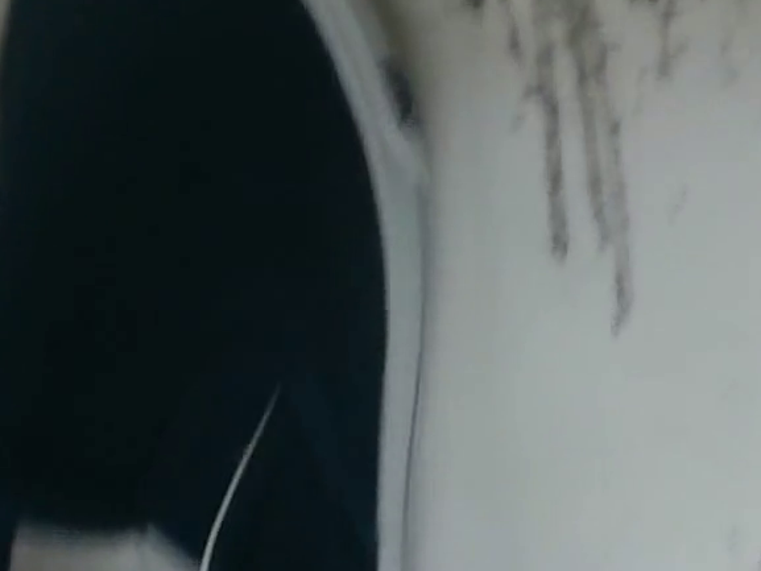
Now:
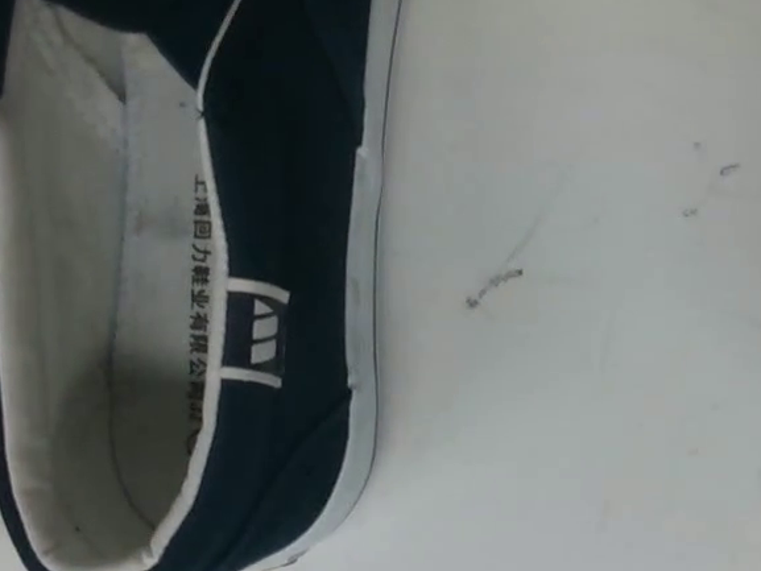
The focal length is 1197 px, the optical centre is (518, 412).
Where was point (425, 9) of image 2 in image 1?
[436, 423]
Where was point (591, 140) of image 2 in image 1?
[617, 544]
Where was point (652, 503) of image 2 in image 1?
out of view
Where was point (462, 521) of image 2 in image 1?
out of view
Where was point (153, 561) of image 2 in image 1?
out of view
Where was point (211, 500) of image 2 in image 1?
out of view
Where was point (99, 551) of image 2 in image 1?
out of view
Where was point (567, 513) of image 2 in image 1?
out of view
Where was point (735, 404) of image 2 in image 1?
out of view
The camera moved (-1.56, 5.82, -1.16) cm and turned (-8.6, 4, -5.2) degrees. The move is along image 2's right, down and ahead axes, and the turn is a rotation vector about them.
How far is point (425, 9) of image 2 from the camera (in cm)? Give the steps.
Match in image 1: (436, 423)
Lens distortion: small
With the camera's turn undone = (436, 423) rotated by (8.6, -4, 5.2) degrees = (358, 230)
Disparity in y = 230 - 9 = 221 px
Pixels from centre = 230 - 412 = -182 px
Depth = (focal length * move down - pixels from centre * move ahead) / disparity = (1197 * 5.82 - (-182) * (-1.16)) / 221 = (6966.54 - 211.12) / 221 = 6755.42 / 221 = 30.6 cm
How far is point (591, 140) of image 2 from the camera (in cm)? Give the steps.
Match in image 1: (617, 544)
Lens distortion: small
With the camera's turn undone = (617, 544) rotated by (8.6, -4, 5.2) degrees = (529, 368)
Disparity in y = 368 - 140 = 228 px
Pixels from centre = 368 - 412 = -44 px
Depth = (focal length * move down - pixels from centre * move ahead) / disparity = (1197 * 5.82 - (-44) * (-1.16)) / 228 = (6966.54 - 51.04) / 228 = 6915.5 / 228 = 30.3 cm
